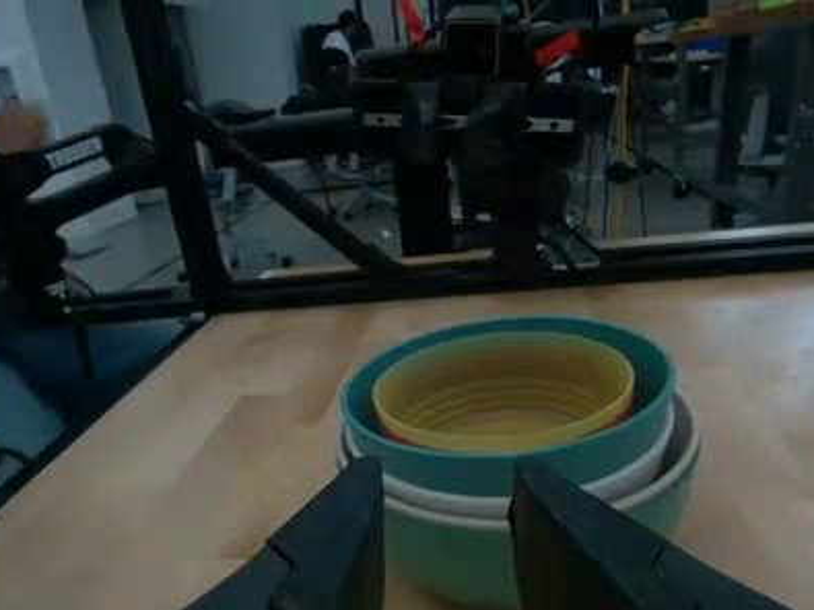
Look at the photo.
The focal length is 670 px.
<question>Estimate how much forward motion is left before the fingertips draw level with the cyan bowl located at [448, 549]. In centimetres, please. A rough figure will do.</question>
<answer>Around 13 centimetres forward.</answer>
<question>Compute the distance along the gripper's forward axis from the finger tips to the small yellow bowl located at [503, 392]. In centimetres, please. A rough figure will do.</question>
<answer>The small yellow bowl located at [503, 392]: 23 centimetres.</answer>
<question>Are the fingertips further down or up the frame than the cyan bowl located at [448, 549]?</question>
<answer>In the frame, the fingertips appear further up.</answer>
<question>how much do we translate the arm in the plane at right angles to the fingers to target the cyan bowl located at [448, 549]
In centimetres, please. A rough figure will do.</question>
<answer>Go 2 centimetres to the right and 10 centimetres down.</answer>
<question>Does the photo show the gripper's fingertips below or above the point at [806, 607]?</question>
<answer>In the photo, the gripper's fingertips are above the point at [806, 607].</answer>
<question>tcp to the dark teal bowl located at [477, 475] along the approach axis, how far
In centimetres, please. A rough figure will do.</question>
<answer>About 13 centimetres along the axis.</answer>
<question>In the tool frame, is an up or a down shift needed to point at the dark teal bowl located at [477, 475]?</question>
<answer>In the gripper frame, pointing straight at the dark teal bowl located at [477, 475] requires the gripper to move down.</answer>
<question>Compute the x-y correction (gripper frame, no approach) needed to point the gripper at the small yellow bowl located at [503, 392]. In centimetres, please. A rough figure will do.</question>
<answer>Aligning the claw with the small yellow bowl located at [503, 392] in the tool frame takes 6 centimetres to the right and 8 centimetres down.</answer>
